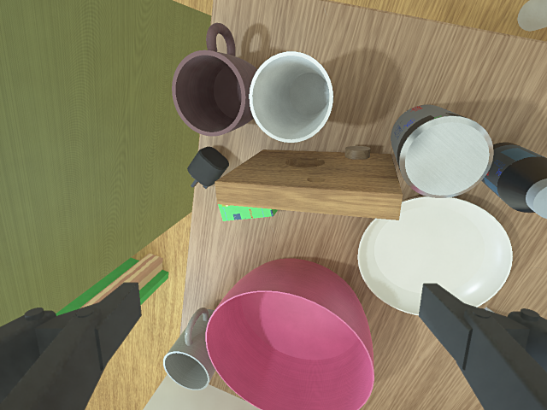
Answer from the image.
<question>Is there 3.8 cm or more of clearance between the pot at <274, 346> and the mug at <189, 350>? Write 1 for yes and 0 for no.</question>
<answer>0</answer>
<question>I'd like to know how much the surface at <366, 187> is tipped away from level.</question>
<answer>89 degrees</answer>
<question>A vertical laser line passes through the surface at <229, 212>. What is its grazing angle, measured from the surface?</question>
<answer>90 degrees</answer>
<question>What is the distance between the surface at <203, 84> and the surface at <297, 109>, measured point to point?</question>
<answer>11.8 cm</answer>
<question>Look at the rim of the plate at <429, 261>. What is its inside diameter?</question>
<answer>16.7 cm</answer>
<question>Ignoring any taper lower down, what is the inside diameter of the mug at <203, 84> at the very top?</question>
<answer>7.5 cm</answer>
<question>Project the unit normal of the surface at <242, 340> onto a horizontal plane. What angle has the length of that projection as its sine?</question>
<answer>78 degrees</answer>
